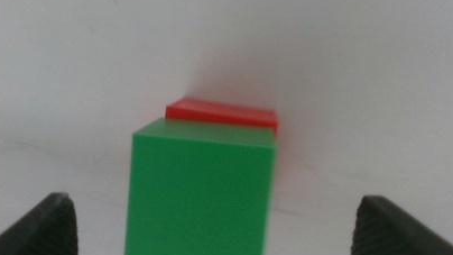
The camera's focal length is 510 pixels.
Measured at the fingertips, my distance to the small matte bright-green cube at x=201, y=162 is 4.4 centimeters.
